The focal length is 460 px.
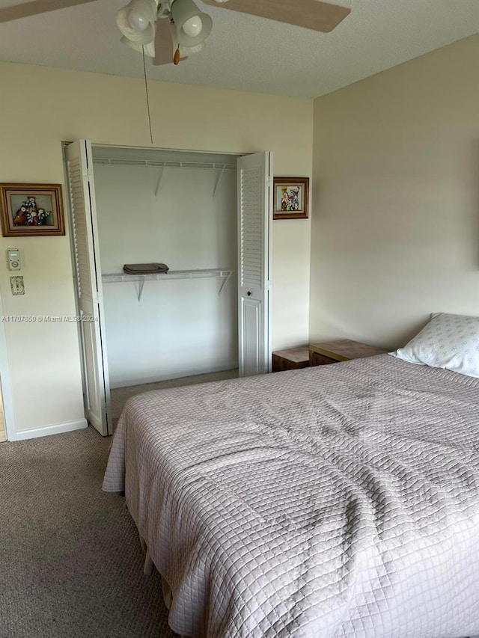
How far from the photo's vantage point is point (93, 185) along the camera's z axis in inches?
119

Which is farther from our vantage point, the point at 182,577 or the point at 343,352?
the point at 343,352

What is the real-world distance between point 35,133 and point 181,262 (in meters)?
1.78

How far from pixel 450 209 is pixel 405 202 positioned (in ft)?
1.26

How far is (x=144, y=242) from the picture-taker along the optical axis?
14.2 ft

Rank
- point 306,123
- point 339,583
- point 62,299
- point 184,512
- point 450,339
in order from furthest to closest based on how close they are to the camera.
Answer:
point 306,123, point 62,299, point 450,339, point 184,512, point 339,583

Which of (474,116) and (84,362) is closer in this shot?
(474,116)

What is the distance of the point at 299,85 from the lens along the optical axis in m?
3.63

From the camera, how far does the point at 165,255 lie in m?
4.45

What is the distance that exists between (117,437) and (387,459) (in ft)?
4.31

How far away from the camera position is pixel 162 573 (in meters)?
1.68

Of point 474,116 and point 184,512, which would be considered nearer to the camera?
point 184,512

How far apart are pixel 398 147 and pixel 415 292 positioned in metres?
1.03

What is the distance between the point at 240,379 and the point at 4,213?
6.28 feet

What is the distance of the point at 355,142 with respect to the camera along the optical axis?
12.0ft

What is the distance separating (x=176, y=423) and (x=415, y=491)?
3.27 feet

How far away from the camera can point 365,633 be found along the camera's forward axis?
3.90 feet

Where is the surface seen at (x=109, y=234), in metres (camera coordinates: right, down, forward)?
(-1.16, -0.76, 4.16)

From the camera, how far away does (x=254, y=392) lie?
2400mm

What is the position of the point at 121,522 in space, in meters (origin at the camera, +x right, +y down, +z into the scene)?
(-0.62, 1.07, 2.44)

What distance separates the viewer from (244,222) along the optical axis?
3.88 m

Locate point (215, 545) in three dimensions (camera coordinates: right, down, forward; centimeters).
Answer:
(-7, 63, 130)

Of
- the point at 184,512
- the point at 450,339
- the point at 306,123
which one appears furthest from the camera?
the point at 306,123
